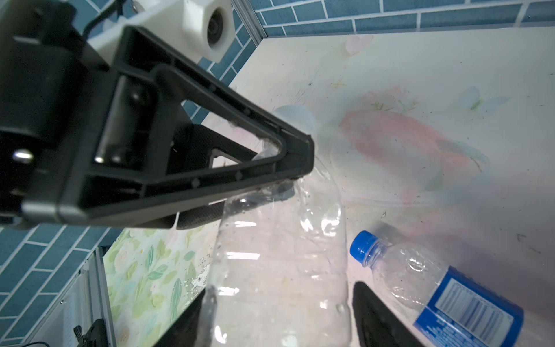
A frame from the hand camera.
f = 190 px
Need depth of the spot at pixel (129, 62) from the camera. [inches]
2.8 in
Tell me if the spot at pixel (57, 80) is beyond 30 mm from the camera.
yes
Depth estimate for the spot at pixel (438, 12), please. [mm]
313 mm
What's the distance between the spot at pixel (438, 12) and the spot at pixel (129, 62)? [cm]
44.5 cm
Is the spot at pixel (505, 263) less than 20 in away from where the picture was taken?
yes
